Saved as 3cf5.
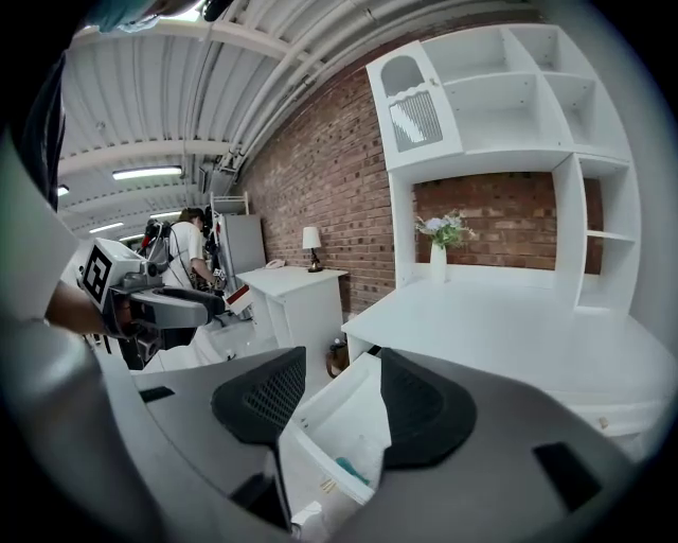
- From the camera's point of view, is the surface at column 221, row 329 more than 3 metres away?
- no
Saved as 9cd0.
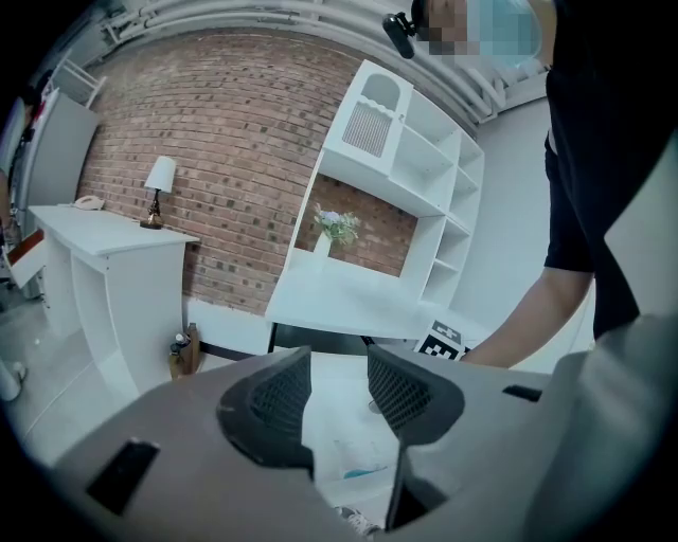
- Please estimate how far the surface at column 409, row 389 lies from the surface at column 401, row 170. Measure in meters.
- Roughly 1.14 metres.
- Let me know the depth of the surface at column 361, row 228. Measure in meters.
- 0.99 metres or so.
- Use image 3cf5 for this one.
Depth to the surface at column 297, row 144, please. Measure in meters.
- Maybe 1.41 metres.
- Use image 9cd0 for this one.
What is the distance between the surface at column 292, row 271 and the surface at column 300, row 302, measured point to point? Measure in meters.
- Around 0.30 metres, point to point.
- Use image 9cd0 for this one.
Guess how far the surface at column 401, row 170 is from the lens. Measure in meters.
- Roughly 0.90 metres.
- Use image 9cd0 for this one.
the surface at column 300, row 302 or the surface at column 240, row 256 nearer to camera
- The surface at column 300, row 302 is nearer.
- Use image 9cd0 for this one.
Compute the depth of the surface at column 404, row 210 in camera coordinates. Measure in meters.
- Roughly 1.05 metres from the viewpoint.
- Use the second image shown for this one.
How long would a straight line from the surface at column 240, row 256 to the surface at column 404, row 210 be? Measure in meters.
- That's roughly 1.10 metres.
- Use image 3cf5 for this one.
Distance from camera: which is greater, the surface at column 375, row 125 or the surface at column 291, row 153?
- The surface at column 291, row 153 is more distant.
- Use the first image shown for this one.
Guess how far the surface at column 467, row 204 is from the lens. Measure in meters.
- Somewhere near 0.66 metres.
